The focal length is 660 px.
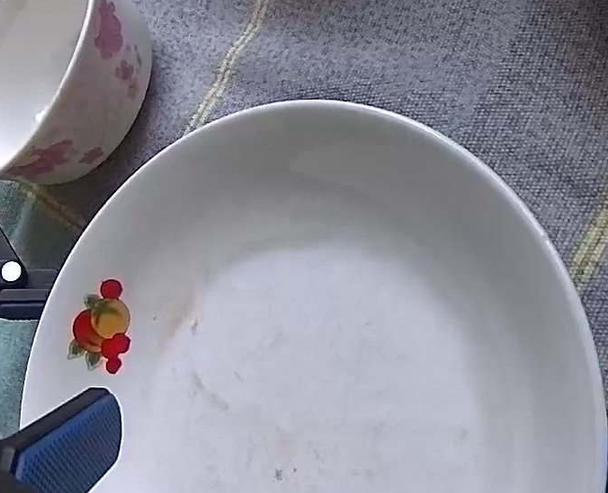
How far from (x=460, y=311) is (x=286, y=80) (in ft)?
0.399

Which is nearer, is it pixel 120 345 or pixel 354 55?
pixel 120 345

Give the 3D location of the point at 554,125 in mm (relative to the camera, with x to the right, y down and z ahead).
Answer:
(69, -34, 175)

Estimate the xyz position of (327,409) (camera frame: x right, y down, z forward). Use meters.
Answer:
(0.006, 0.039, 0.159)

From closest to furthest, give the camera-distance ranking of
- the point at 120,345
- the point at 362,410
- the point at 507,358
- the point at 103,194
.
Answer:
the point at 507,358
the point at 362,410
the point at 120,345
the point at 103,194

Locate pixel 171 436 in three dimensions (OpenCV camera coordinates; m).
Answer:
(-0.036, 0.052, 0.175)

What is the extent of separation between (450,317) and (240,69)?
5.59 inches

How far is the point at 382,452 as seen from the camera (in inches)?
5.85

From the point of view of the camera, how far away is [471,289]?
14.2 centimetres

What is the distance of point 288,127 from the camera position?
157 mm

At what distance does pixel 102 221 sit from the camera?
0.584ft

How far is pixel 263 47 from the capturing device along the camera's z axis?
24.3cm

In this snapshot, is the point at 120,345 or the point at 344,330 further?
the point at 120,345

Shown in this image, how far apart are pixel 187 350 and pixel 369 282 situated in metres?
0.056

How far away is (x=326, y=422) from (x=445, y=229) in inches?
2.16

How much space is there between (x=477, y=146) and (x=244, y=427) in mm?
101

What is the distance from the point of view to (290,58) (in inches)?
9.21

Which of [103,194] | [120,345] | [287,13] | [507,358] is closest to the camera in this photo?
[507,358]

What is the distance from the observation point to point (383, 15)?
217 mm

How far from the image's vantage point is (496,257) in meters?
0.133

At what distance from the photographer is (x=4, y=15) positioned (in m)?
0.278

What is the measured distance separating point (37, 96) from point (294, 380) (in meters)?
0.210

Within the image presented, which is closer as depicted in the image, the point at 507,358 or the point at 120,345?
the point at 507,358
